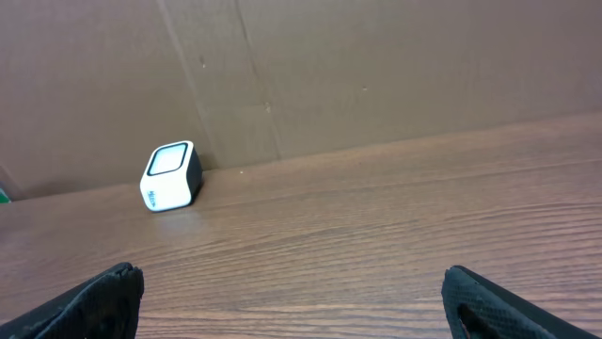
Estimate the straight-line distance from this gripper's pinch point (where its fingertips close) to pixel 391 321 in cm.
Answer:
21.9

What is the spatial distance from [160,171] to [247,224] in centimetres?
21.7

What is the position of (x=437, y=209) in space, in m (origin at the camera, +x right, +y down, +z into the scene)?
(0.180, 0.053, 0.393)

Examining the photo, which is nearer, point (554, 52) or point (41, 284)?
point (41, 284)

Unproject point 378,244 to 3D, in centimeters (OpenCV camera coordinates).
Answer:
(9.5, 9.0, 36.1)

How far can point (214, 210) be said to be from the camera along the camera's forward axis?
52.6cm

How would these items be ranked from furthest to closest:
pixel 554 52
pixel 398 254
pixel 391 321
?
pixel 554 52 > pixel 398 254 > pixel 391 321

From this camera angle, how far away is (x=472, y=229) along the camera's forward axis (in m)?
0.35

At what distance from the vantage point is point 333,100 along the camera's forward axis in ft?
1.93

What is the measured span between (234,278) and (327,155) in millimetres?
326

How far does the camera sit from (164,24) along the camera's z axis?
56.4cm

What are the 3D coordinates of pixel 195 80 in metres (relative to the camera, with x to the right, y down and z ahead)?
(-0.206, -0.175, 0.607)

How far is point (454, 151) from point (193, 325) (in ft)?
1.53

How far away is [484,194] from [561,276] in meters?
0.14

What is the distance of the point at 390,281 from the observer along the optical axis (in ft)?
1.02

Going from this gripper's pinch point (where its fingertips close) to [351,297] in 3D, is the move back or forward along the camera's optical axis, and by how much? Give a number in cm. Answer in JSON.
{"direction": "forward", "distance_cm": 20.9}

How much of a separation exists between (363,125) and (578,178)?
330 mm

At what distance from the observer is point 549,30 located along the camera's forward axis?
19.16 inches

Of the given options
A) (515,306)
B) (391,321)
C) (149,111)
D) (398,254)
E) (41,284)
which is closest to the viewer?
(515,306)

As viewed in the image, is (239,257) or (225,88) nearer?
(239,257)

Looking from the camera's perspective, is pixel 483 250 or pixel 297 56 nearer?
pixel 483 250

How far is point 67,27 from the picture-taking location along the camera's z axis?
59.5 cm

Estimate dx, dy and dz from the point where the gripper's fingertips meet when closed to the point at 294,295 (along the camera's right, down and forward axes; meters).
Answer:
(-0.003, 0.100, 0.228)

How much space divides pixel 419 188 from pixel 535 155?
7.20 inches

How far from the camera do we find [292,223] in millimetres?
439

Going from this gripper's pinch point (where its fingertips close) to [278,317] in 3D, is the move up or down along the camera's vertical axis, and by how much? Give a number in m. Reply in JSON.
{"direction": "down", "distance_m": 0.114}

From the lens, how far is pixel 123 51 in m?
0.60
